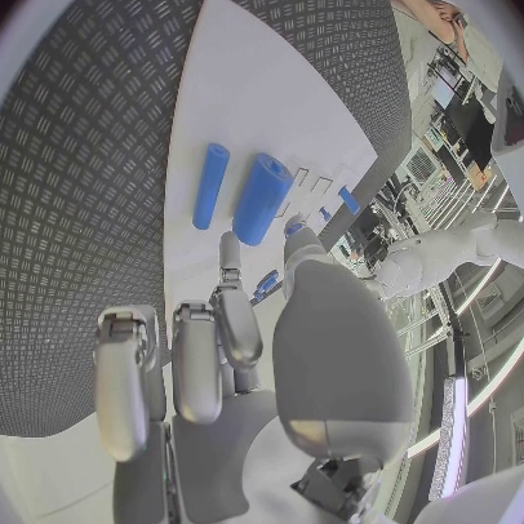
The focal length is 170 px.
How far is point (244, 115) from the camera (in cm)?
8.9
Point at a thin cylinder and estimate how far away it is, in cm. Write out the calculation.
Pixel: (209, 186)
Endpoints: (201, 228), (219, 145)
Size in the image = sqrt((219 - 201)**2 + (228 - 145)**2) = 85 px
Real size ~ 4.8 cm
Depth = focal length * real size / size in the image = 170 * 4.8 / 85 = 9.6 cm
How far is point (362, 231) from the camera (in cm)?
164.2
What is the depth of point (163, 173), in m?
0.088
